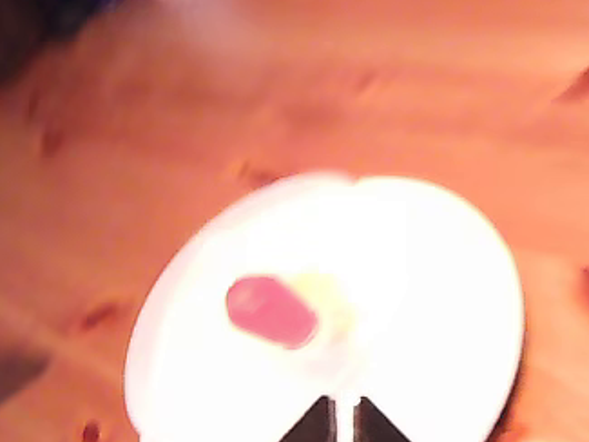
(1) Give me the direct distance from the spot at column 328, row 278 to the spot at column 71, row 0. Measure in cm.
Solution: ~51.1 centimetres
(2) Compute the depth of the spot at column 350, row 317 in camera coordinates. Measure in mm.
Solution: ~412 millimetres
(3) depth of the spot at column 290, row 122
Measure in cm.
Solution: ~54.8 centimetres
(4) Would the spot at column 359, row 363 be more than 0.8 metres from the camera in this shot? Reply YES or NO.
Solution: NO
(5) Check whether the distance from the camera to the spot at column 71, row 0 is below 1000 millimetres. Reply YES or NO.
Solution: YES
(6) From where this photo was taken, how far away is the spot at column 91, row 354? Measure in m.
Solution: ~0.507 metres
